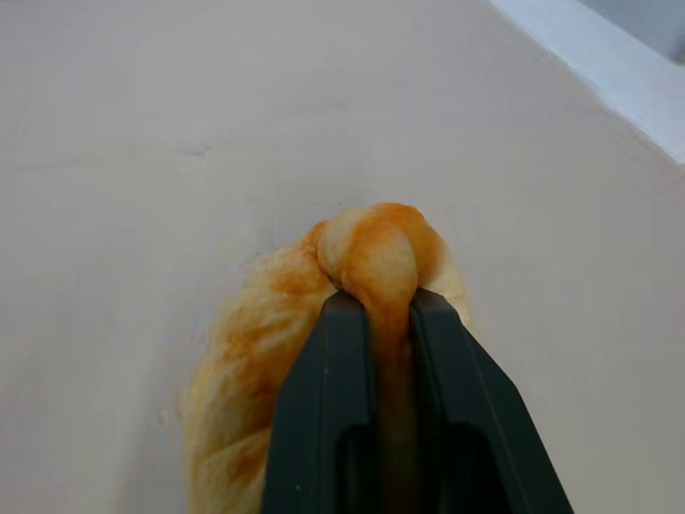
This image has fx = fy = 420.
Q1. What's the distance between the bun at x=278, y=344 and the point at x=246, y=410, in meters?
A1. 0.014 m

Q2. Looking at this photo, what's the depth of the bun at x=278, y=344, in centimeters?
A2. 8.8 cm

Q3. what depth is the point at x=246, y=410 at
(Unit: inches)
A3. 3.2 in

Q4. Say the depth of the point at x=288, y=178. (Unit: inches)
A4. 7.5 in

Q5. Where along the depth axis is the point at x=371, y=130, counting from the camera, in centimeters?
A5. 21.7 cm

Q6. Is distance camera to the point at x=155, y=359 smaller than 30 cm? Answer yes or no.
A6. yes

